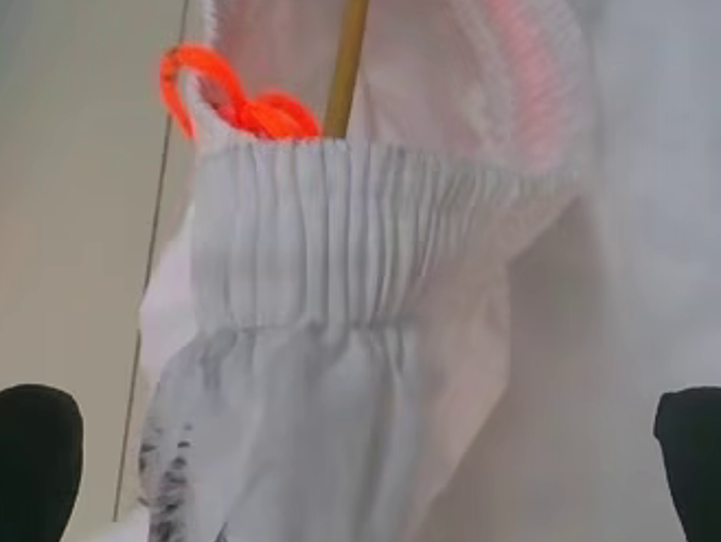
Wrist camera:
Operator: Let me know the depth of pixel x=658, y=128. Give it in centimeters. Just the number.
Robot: 29.9
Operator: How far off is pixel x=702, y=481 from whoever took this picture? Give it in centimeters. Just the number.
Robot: 9.1
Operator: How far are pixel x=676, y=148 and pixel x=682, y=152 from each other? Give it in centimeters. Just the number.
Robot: 0.3
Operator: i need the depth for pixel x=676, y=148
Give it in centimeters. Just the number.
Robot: 29.3
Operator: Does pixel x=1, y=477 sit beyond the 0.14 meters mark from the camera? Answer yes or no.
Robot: No.
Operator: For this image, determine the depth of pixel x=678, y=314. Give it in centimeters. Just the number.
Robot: 26.6
